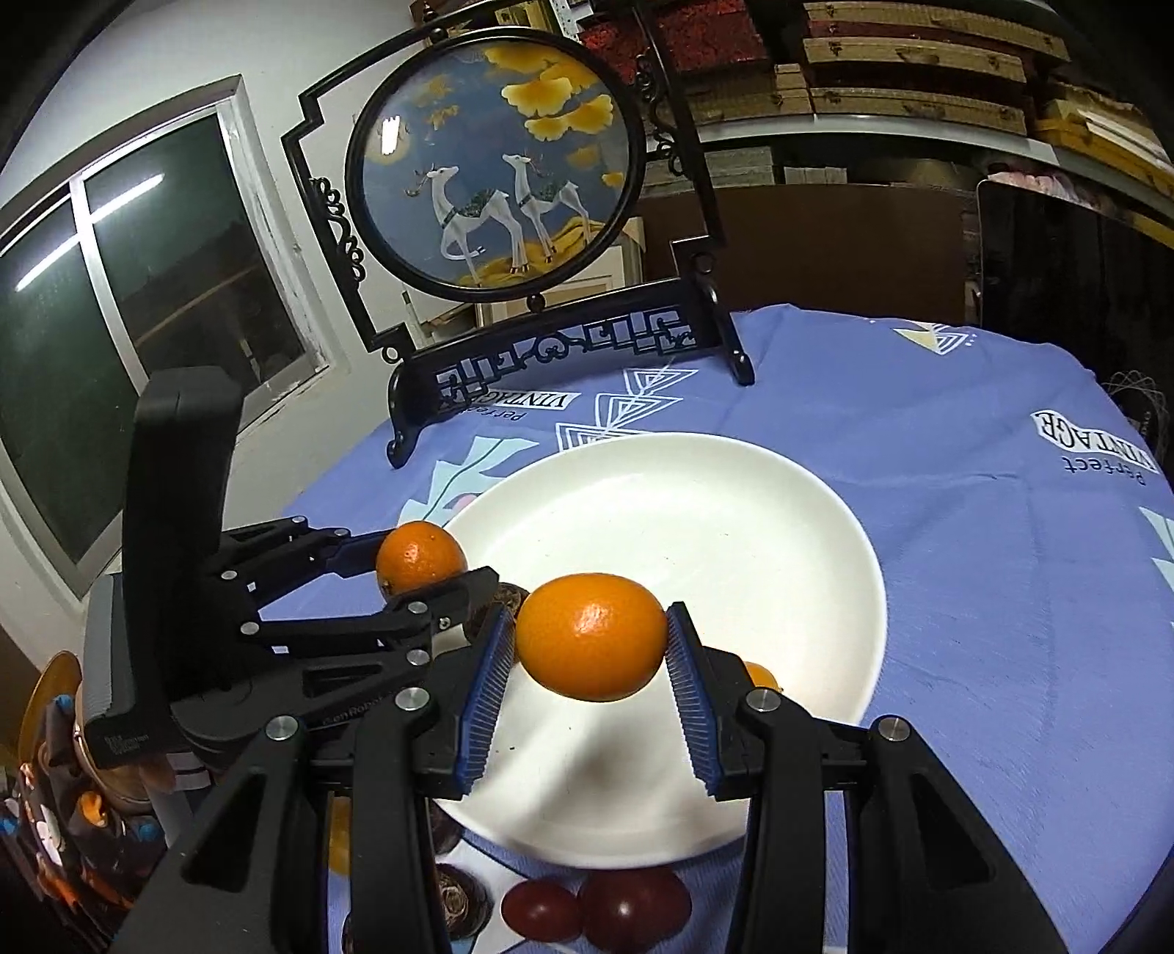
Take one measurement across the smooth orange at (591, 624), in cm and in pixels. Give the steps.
Physical size ~ 3.4 cm
Endpoints: (585, 701), (596, 572)
Apparent size = sqrt((596 - 585)**2 + (701 - 572)**2) = 129 px
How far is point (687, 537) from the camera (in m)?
0.261
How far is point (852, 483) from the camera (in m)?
0.261
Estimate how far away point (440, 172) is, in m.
0.341
